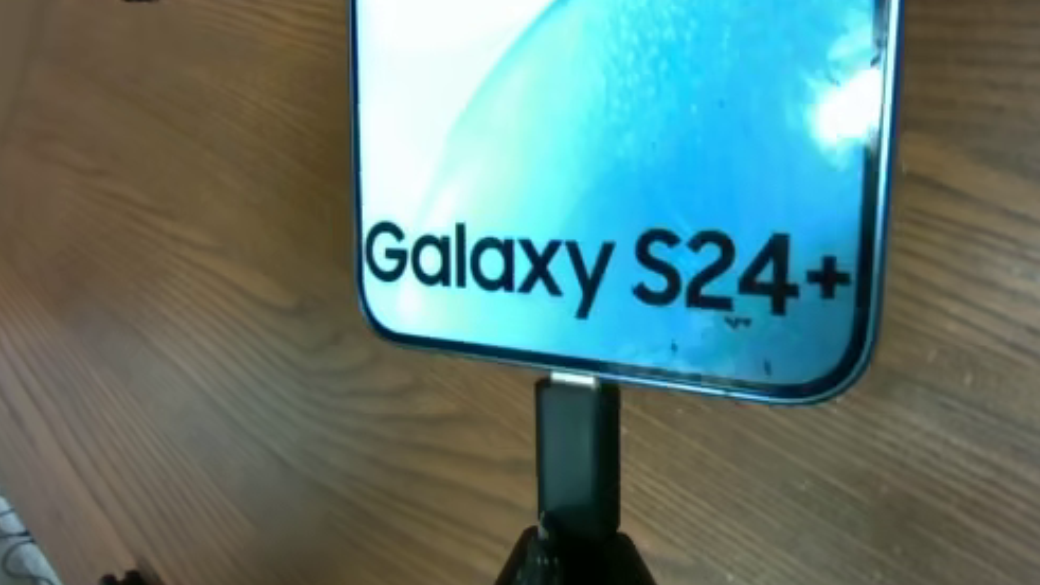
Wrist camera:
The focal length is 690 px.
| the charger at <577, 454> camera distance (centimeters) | 9 |
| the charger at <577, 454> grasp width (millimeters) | 11 |
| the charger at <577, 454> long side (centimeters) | 2 |
